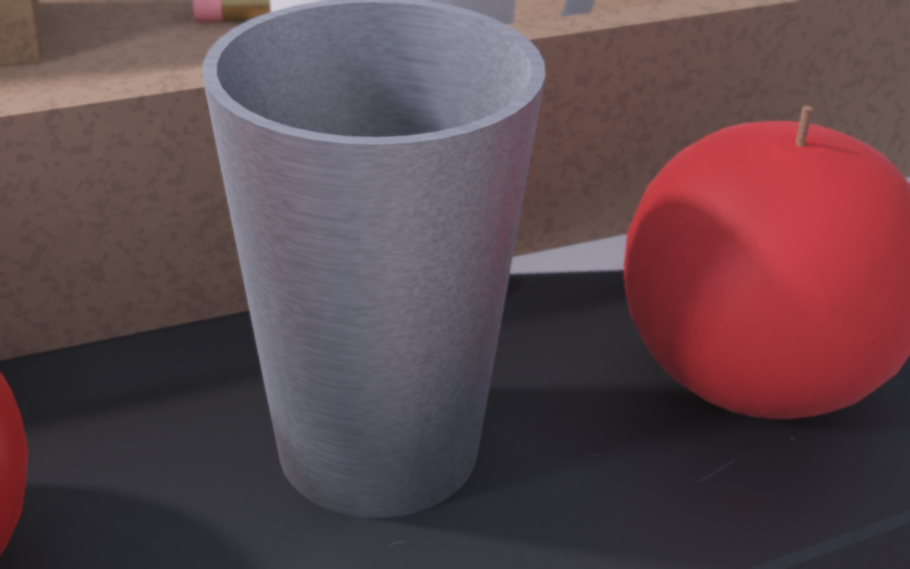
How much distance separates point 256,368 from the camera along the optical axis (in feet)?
1.260

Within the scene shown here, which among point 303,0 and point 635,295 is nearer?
point 635,295

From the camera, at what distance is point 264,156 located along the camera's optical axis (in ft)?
0.900

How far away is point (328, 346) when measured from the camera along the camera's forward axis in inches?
11.83

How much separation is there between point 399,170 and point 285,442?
9.5cm

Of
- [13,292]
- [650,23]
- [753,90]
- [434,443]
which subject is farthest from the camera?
[753,90]

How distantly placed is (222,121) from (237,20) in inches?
12.09

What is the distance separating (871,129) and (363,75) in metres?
0.212

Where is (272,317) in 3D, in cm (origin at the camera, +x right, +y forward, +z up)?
(-4.1, 30.6, -0.7)

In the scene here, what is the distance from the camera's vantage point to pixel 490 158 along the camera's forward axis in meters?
0.279

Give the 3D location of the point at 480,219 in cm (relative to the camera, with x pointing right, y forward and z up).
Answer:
(0.5, 28.7, 1.4)

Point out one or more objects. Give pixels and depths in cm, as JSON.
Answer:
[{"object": "cup", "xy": [375, 232], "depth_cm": 27.8}]

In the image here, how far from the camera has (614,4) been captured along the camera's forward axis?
0.602 metres

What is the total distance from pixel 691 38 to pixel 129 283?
0.603ft

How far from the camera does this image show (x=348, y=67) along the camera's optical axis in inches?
12.99

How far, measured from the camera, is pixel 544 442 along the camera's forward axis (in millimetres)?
361

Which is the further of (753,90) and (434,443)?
(753,90)

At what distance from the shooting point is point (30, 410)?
0.367 m
